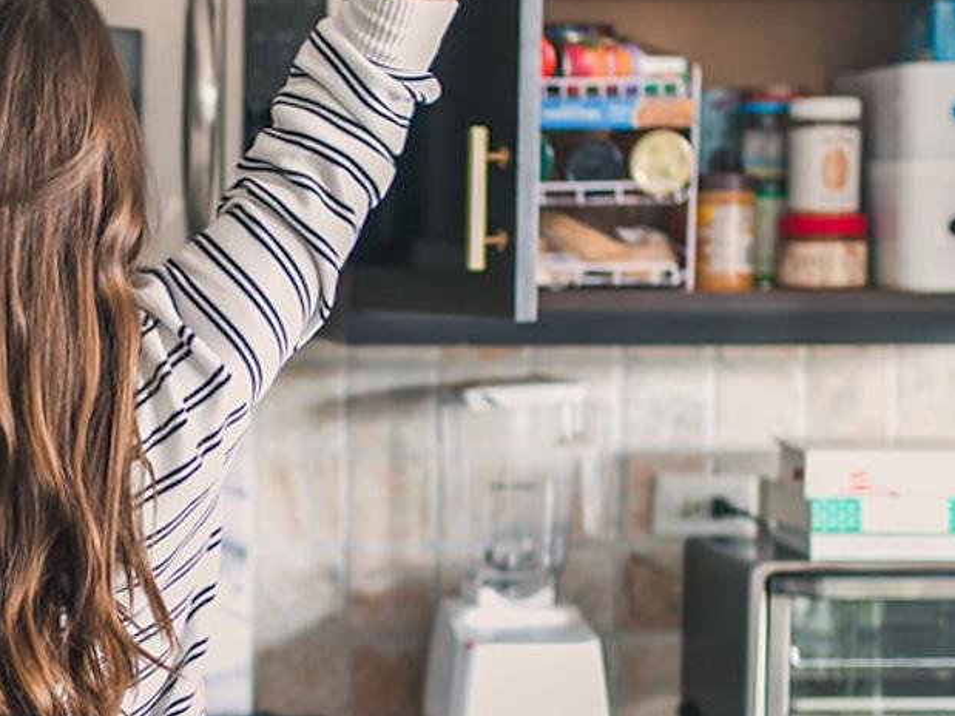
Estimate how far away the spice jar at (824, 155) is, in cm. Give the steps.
Edge pixels: (825, 95), (824, 214)
Actual size ≈ 12.9 cm
Size in pixels = √((825 − 824)² + (214 − 95)²) = 119 px
Focal length ≈ 2710 px
Distance = focal length × actual size ÷ size in pixels = 2710 × 12.9 ÷ 119 = 293.8 cm
